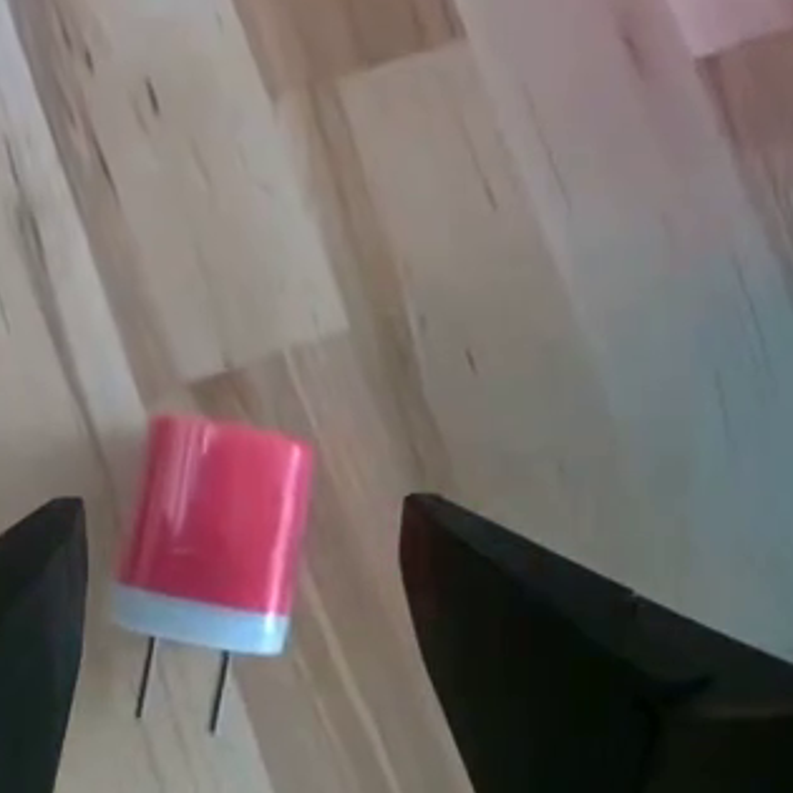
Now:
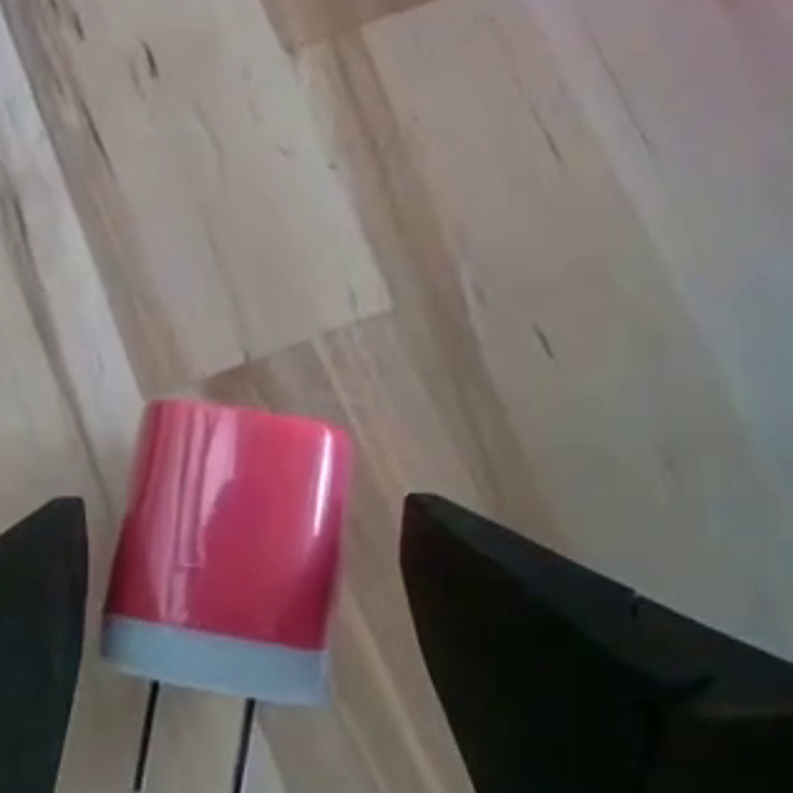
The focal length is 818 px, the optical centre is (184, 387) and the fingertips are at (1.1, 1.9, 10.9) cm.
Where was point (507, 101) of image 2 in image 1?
[454, 153]
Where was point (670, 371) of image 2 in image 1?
[569, 390]
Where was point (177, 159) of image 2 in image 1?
[173, 190]
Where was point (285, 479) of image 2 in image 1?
[263, 484]
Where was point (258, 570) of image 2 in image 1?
[237, 555]
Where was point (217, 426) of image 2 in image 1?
[210, 440]
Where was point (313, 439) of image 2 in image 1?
[285, 451]
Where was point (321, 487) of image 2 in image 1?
[290, 489]
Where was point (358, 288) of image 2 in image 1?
[322, 312]
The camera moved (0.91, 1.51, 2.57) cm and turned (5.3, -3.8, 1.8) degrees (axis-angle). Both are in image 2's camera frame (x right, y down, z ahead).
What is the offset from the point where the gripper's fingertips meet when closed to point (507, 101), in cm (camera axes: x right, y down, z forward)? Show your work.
In image 1: (454, 153)
Lens distortion: small
Without the rotation = (454, 153) rotated by (-5.3, 3.8, -1.8) degrees = (502, 219)
Parallax in y = 219 - 101 = 118 px
Pixels from centre = 219 - 387 = -168 px
Depth = (focal length · move down - pixels from centre · move ahead) / parallax = (818 · 1.51 - (-168) · 2.57) / 118 = (1235.18 - (-431.76)) / 118 = 1666.94 / 118 = 14.1 cm
Right of the camera = (x - centre x) · depth / focal length = (507 - 184) · 14.1 / 818 = 5.6 cm
Down from the camera = (y - centre y) · depth / focal length = (101 - 387) · 14.1 / 818 = -4.9 cm
From the fingertips = (right, down, depth) - fingertips = (5.6, -4.9, 14.1) - (1.1, 1.9, 10.9) = (4.5, -6.8, 3.2) cm
Is that point where the fingertips would close? no
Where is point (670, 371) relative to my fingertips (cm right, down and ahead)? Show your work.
In image 1: (569, 390)
Lens distortion: small
Without the rotation = (569, 390) rotated by (-5.3, 3.8, -1.8) degrees = (640, 454)
Parallax in y = 454 - 371 = 83 px
Pixels from centre = 454 - 387 = 67 px
Depth = (focal length · move down - pixels from centre · move ahead) / parallax = (818 · 1.51 - 67 · 2.57) / 83 = (1235.18 - 172.19) / 83 = 1062.99 / 83 = 12.8 cm
Right of the camera = (x - centre x) · depth / focal length = (670 - 184) · 12.8 / 818 = 7.6 cm
Down from the camera = (y - centre y) · depth / focal length = (371 - 387) · 12.8 / 818 = -0.3 cm
From the fingertips = (right, down, depth) - fingertips = (7.6, -0.3, 12.8) - (1.1, 1.9, 10.9) = (6.5, -2.2, 1.9) cm
Is that point where the fingertips would close? no
